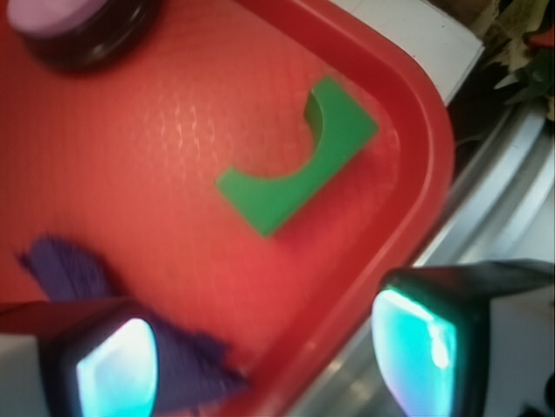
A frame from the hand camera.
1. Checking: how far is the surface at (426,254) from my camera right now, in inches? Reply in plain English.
The surface at (426,254) lies at roughly 4.7 inches from the camera.
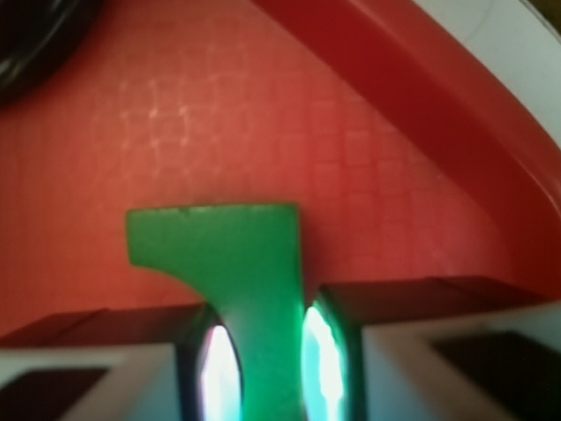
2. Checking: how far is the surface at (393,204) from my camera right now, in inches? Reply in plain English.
The surface at (393,204) lies at roughly 3.5 inches from the camera.
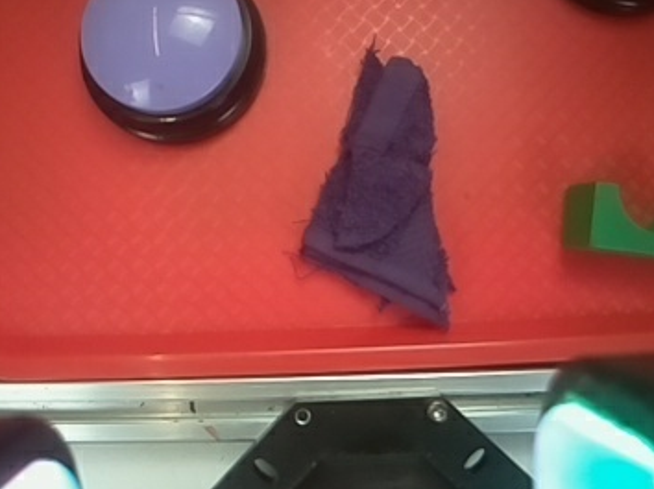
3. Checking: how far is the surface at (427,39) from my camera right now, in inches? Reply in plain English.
The surface at (427,39) lies at roughly 11.5 inches from the camera.
